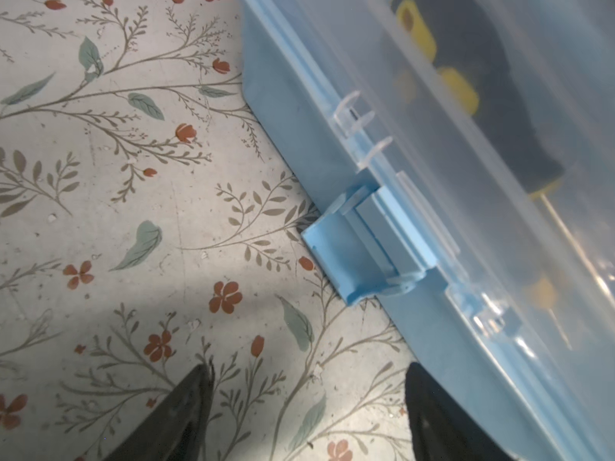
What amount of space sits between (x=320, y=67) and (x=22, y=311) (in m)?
0.162

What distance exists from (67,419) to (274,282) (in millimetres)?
104

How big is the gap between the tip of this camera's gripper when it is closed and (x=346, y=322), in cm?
6.2

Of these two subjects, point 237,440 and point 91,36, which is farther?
point 91,36

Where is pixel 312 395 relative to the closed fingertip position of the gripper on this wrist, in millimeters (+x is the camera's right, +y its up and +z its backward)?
(4, -31, -43)

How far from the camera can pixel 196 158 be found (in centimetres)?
15.3

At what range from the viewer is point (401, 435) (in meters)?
0.144

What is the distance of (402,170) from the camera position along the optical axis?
0.303 feet

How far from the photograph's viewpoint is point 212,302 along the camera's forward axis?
0.447 feet

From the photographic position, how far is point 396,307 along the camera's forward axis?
143 millimetres

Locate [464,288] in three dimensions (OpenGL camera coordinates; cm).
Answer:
(5.4, -1.9, -8.9)

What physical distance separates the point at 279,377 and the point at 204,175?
0.370 ft

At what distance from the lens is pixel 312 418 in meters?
0.134

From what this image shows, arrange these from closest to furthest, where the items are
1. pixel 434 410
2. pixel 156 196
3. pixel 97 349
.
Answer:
pixel 434 410 → pixel 97 349 → pixel 156 196

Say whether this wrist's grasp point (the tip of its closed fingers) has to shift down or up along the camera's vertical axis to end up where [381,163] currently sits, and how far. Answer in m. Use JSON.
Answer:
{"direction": "up", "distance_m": 0.074}

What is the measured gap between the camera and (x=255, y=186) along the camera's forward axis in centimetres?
15.8

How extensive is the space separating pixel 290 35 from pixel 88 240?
0.428ft

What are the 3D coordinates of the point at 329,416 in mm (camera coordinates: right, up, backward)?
(12, -91, -137)

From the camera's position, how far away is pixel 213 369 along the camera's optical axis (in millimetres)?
129

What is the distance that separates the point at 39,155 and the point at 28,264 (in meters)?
0.053

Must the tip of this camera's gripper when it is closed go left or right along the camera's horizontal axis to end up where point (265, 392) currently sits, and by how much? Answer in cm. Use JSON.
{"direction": "left", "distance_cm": 2.0}

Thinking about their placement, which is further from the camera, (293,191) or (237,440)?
(293,191)

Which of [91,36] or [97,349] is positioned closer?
[97,349]

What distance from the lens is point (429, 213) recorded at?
9.0 centimetres

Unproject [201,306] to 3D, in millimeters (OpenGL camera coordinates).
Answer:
(-55, -37, -134)

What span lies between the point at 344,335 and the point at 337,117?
11.0 centimetres

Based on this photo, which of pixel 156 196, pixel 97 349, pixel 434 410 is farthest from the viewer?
pixel 156 196
